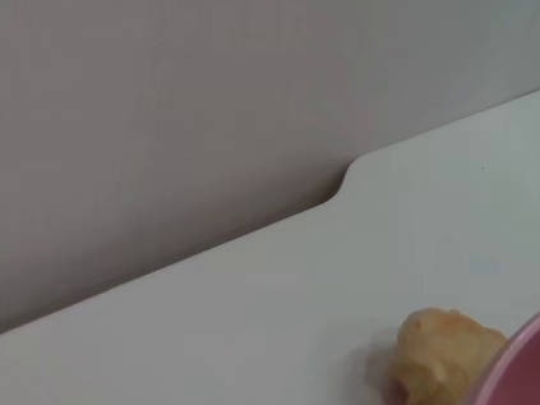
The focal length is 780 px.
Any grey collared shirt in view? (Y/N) N
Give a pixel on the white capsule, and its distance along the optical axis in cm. not in frame
